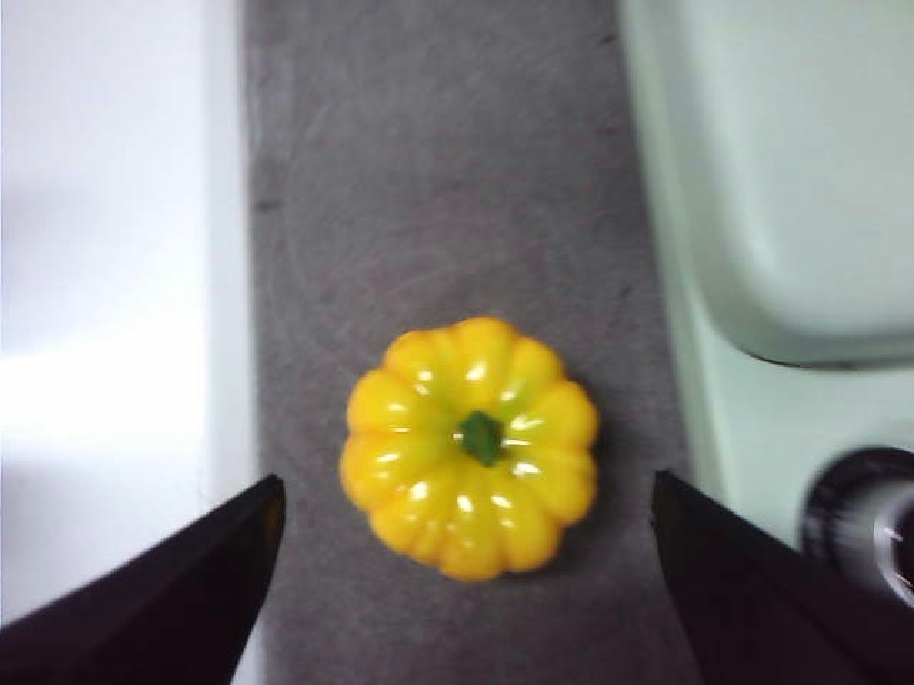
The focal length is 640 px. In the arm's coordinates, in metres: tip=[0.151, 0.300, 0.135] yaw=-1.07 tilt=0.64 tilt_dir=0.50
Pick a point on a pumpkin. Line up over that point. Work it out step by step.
Pumpkin: pixel (471, 447)
Spot straight below the gripper: (469, 502)
Error right in the image ≈ 0.001 m
Error up in the image ≈ 0.015 m
Image right, in the arm's axes = (cos(yaw), sin(yaw)) = (cos(-1.07), sin(-1.07)) = (0.480, -0.877)
Image up, in the arm's axes = (-sin(yaw), cos(yaw)) = (0.877, 0.480)
Move = error right * image right + error up * image up = 0.001 * (0.480, -0.877) + 0.015 * (0.877, 0.480) = (0.014, 0.006) m
Target = tip + move = (0.151, 0.300) + (0.014, 0.006) = (0.165, 0.306) m
Length of the move = sqrt(0.014^2 + 0.006^2) = 0.015 m
Already lined up (within 0.02 m)? 0.015 < 0.02, so yes
